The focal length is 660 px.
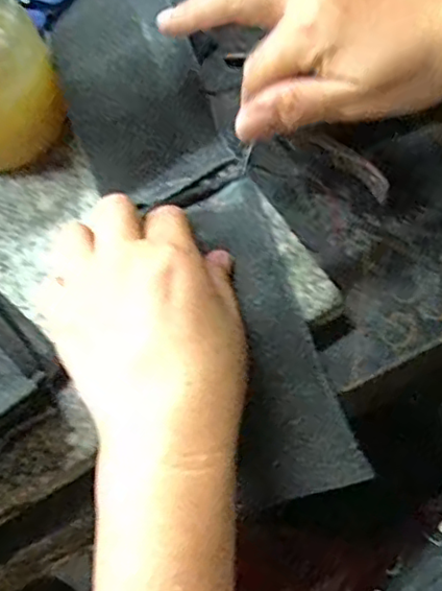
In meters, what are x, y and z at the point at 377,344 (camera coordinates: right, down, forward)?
(0.081, 0.025, 0.340)

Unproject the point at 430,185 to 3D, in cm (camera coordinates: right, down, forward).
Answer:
(11.8, -6.2, 37.3)

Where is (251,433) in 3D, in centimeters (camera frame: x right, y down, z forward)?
(1.4, 6.5, 30.8)

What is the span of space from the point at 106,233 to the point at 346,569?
0.31 meters

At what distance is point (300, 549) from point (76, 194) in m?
0.30

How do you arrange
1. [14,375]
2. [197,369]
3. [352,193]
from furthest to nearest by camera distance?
[352,193] > [14,375] > [197,369]

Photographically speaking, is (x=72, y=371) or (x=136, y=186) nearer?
(x=72, y=371)

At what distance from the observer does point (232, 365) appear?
0.27 meters

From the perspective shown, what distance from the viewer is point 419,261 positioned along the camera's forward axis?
0.35 meters

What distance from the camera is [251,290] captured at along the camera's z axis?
1.101 ft

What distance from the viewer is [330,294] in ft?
1.10

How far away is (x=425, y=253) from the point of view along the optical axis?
0.36 meters

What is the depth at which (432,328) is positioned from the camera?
339 millimetres

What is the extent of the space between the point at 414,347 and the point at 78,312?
0.557ft

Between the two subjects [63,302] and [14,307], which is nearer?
[63,302]

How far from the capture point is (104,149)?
14.23 inches

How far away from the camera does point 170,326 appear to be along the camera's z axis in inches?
10.29

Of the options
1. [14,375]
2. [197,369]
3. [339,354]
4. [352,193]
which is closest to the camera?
[197,369]

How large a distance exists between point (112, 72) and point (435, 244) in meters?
0.20

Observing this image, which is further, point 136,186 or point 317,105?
point 136,186

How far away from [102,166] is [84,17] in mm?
96

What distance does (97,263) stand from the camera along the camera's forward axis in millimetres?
291

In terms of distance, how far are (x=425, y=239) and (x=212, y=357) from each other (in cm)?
16.2
